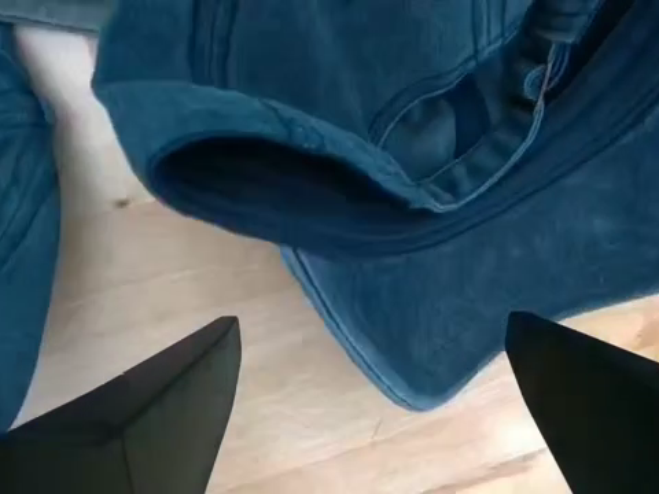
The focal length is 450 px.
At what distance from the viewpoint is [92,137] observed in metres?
0.15

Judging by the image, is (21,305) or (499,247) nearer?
(21,305)

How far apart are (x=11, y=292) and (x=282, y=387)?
0.11 meters

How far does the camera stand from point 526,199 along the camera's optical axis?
17.7cm

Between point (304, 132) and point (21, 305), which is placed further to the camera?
point (21, 305)

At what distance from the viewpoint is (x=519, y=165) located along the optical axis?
0.548 ft

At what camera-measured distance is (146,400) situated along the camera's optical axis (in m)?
0.07

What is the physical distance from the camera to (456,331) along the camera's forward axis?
7.48 inches

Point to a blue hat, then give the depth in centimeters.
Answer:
(461,206), 16.6 centimeters

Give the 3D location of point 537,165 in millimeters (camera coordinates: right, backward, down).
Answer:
(79, -170, -31)

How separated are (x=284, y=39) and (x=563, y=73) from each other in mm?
95

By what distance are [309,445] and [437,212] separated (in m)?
0.13

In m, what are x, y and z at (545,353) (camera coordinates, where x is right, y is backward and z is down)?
(0.044, -0.089, 0.021)

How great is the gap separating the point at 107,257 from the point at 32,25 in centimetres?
7.8

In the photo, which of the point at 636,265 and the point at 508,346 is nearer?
the point at 508,346

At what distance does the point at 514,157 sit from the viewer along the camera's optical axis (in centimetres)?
16.2

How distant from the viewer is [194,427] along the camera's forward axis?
80mm

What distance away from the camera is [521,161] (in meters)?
0.17
